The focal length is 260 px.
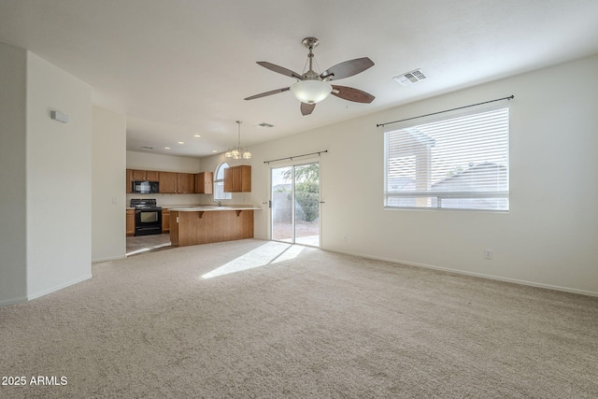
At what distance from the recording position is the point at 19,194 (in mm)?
2715

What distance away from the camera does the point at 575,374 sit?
1633mm

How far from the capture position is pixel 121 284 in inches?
131

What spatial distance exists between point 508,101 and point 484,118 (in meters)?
0.31

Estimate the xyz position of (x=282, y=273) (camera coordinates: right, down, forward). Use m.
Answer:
(-0.24, 1.10, 3.84)

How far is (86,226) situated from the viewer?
11.7ft

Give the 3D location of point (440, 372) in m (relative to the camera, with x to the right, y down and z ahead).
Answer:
(0.90, 1.10, 1.64)

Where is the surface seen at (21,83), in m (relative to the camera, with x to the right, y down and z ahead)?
(-2.94, -1.23, 2.73)

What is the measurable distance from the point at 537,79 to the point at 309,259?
4.08 meters

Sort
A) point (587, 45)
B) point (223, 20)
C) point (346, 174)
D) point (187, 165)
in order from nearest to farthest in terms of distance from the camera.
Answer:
point (223, 20) → point (587, 45) → point (346, 174) → point (187, 165)

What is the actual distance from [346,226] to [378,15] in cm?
369

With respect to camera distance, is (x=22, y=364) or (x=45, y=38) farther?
(x=45, y=38)

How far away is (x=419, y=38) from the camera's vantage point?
255cm

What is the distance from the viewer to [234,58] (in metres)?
2.87

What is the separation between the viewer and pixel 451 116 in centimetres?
387

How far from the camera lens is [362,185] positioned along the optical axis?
4.93 meters

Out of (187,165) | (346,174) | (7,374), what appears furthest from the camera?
(187,165)

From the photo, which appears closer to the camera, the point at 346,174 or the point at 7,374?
the point at 7,374

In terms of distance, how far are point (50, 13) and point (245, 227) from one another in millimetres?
5681

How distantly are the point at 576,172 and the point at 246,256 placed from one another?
487cm

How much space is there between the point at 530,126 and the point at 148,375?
15.2 ft

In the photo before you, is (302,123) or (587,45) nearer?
(587,45)

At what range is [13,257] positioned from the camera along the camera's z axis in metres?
2.69
